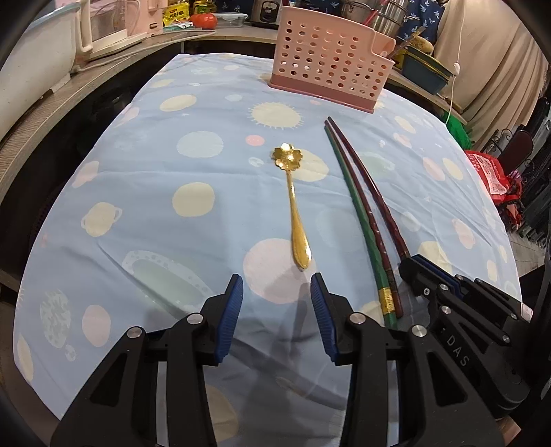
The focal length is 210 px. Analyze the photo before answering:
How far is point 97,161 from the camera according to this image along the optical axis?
6.59 inches

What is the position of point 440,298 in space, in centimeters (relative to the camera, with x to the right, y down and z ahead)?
(10.9, 5.0, 10.2)

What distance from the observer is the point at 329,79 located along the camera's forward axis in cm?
27.1

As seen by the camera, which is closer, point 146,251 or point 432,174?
point 146,251

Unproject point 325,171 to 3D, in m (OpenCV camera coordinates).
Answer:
(0.049, -0.050, 0.199)

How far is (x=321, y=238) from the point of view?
6.24 inches

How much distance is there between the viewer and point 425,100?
591 millimetres

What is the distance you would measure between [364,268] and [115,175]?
0.24m

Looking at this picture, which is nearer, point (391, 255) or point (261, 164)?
point (391, 255)

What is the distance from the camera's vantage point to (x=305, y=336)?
0.12 m

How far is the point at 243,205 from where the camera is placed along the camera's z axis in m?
0.16

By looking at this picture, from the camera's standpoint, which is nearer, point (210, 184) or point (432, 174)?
point (210, 184)

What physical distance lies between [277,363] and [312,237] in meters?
0.09

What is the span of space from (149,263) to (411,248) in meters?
0.22

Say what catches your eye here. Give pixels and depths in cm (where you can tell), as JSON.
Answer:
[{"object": "tomato", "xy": [203, 20]}, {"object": "gold spoon", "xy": [294, 203], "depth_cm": 17.2}]

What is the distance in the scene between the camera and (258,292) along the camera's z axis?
0.425 ft

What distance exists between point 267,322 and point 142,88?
1.370 feet

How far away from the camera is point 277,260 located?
14.3 centimetres
